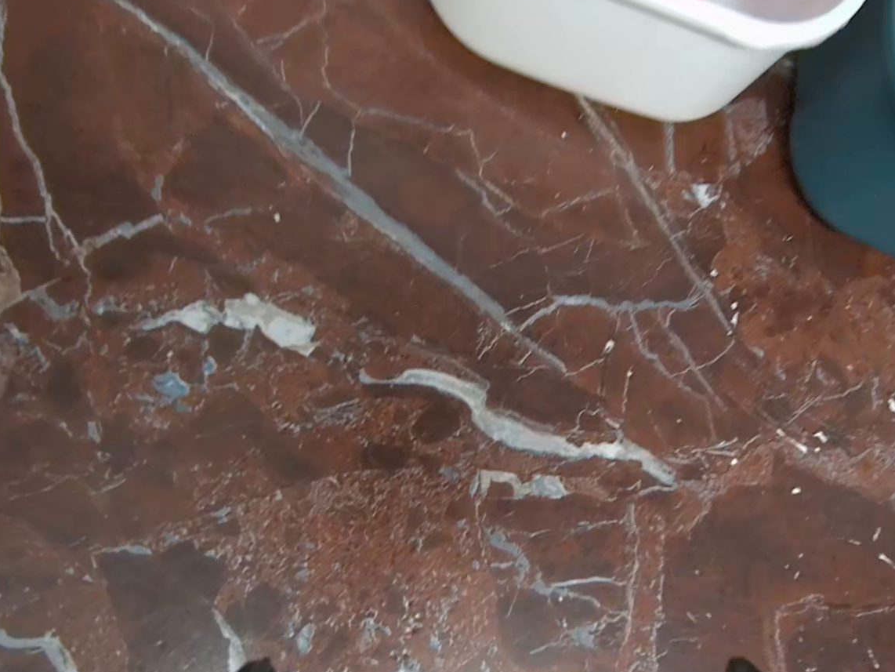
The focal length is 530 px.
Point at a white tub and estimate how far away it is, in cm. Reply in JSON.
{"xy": [548, 5], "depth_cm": 17.1}
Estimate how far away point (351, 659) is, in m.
0.18
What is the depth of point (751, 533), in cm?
21.4
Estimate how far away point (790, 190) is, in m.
0.24
